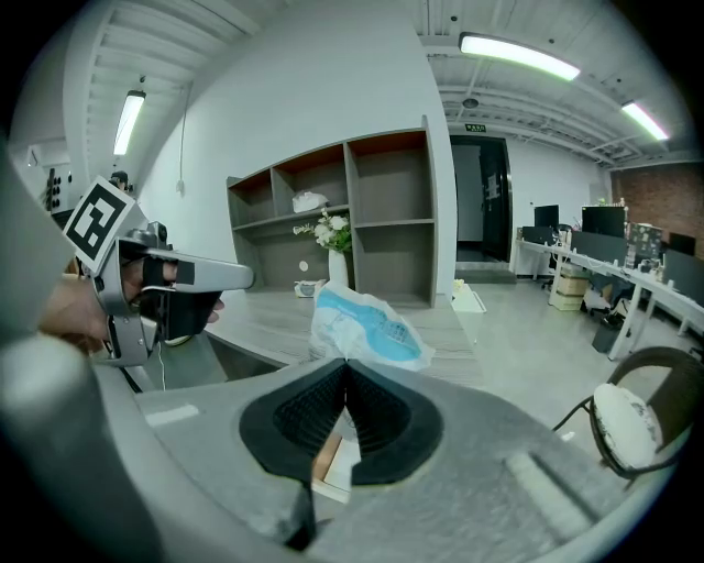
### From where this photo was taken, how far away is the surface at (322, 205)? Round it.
Somewhere near 57cm.

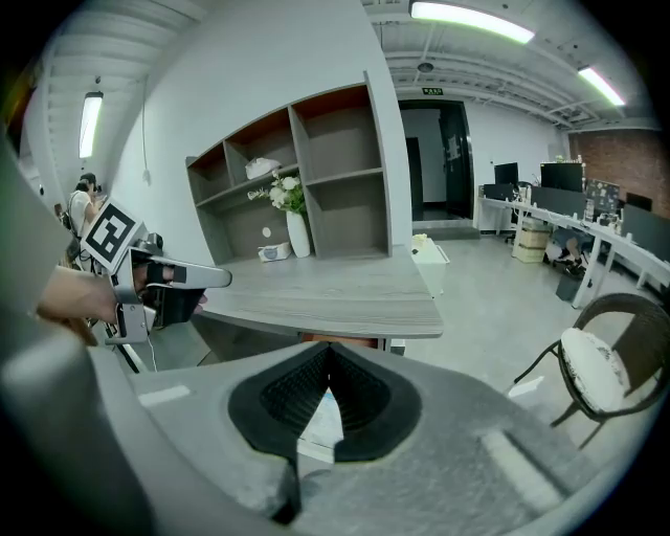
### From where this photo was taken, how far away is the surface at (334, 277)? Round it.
Somewhere near 44cm.

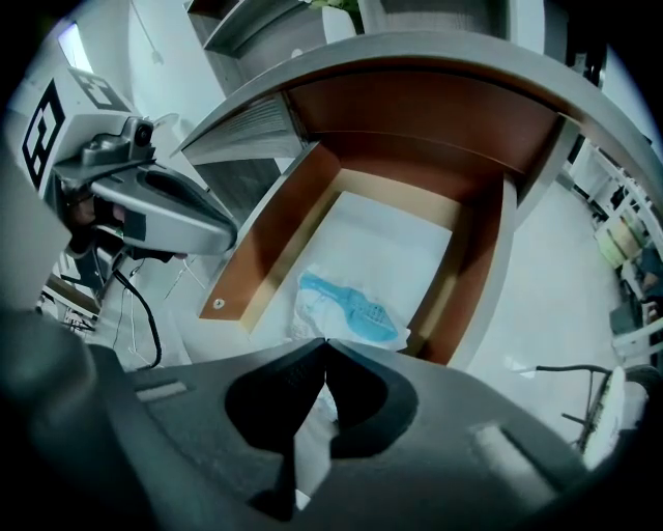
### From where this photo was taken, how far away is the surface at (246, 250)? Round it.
Somewhere near 14cm.

